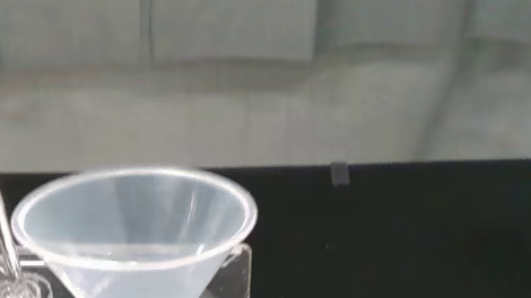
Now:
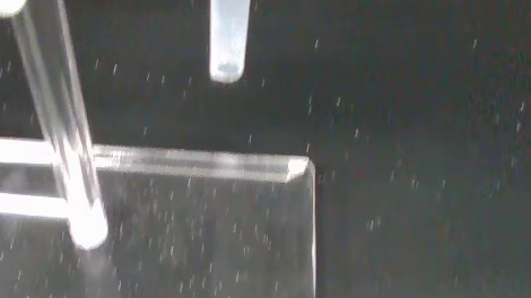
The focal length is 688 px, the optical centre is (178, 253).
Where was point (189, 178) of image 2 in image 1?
out of view
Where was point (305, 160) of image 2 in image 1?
out of view
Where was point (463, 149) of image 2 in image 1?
out of view
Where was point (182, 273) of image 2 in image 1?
out of view
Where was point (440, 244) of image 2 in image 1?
out of view
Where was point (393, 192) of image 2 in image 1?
out of view
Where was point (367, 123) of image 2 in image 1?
out of view
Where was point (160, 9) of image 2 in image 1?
out of view
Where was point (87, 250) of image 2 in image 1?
out of view
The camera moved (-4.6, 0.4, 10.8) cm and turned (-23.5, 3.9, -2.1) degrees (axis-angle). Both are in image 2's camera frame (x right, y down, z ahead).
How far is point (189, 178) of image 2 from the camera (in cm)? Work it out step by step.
In image 1: out of view, so can't triangulate
Estimated depth ≈ 32.4 cm
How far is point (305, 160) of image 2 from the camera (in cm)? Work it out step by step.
In image 1: out of view, so can't triangulate
Estimated depth ≈ 32.9 cm
